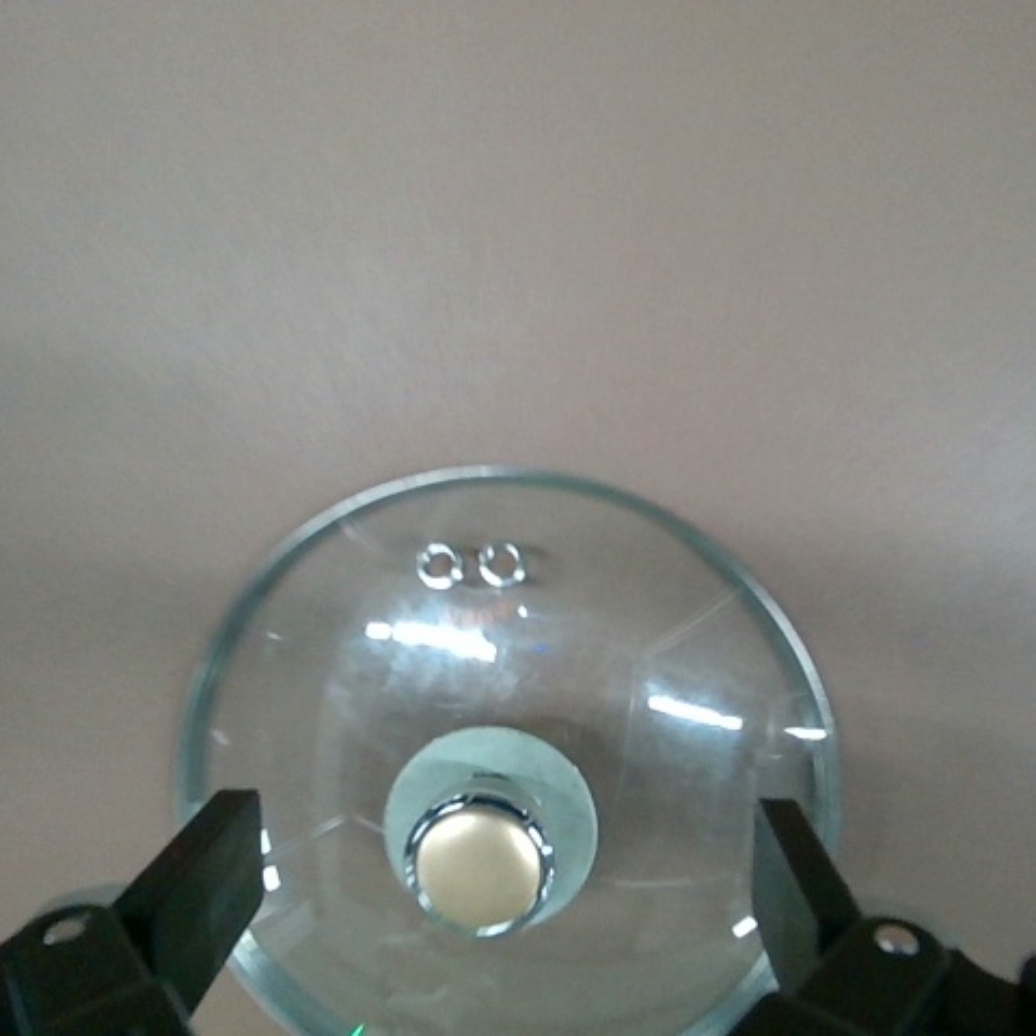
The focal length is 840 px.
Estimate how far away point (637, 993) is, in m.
0.32
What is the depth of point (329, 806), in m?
0.31
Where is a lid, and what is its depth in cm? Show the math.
Position in the image: (508, 702)
Endpoints: (180, 752), (836, 752)
Apparent size = 836 - 180 = 656 px
Actual size ≈ 24.4 cm
Distance from the camera = focal length * actual size / apparent size = 840 * 24.4 / 656 = 31.2 cm
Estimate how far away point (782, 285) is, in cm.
29.1
